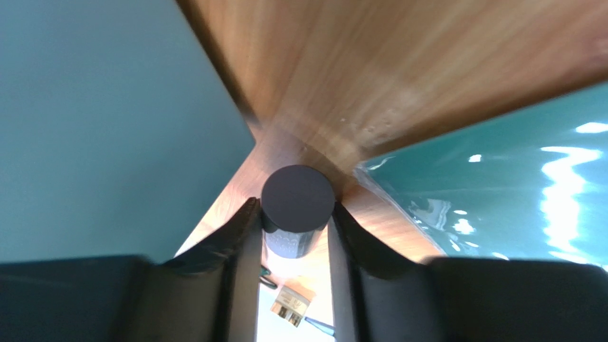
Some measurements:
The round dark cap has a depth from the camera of 13 cm.
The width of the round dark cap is 3 cm.
